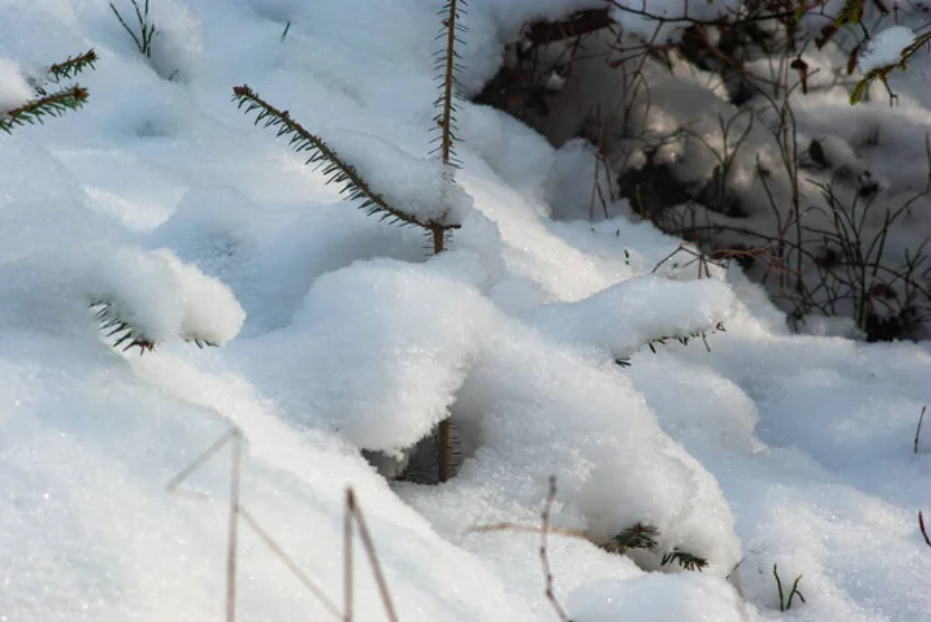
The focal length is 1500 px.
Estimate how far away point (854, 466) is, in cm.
121.4
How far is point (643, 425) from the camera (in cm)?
103.5
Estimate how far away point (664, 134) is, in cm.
174.2
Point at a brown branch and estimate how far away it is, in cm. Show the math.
Position in the image: (570, 27)
Edges: (528, 38), (610, 17)
Size in pixels = √((610 - 528)² + (38 - 17)²) = 85 px
Actual size ≈ 9.3 cm
Depth = focal length × actual size / size in pixels = 1500 × 9.3 / 85 = 164.1 cm
